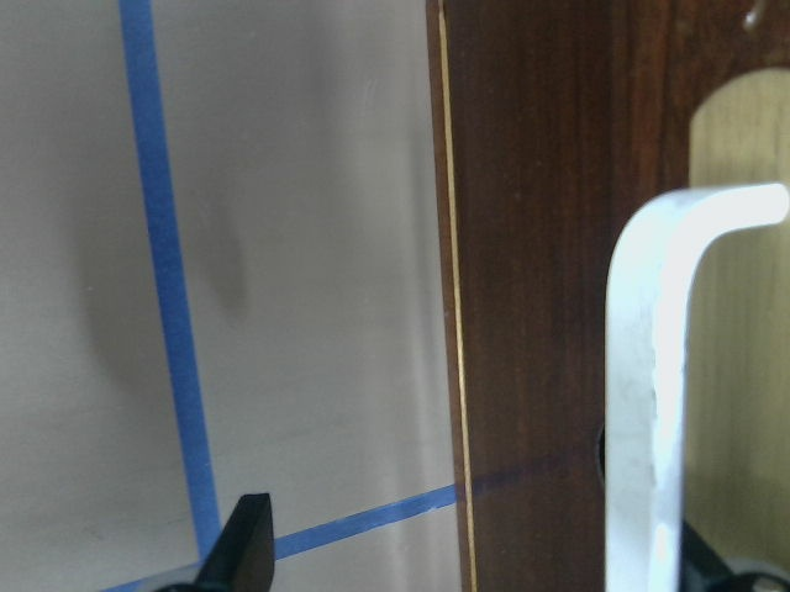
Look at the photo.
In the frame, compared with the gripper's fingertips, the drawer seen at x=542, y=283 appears higher.
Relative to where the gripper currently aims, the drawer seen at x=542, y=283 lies 0.037 metres right and 0.058 metres up.
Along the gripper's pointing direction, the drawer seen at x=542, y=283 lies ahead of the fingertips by 0.043 metres.
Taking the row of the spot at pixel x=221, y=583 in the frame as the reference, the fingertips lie above it.
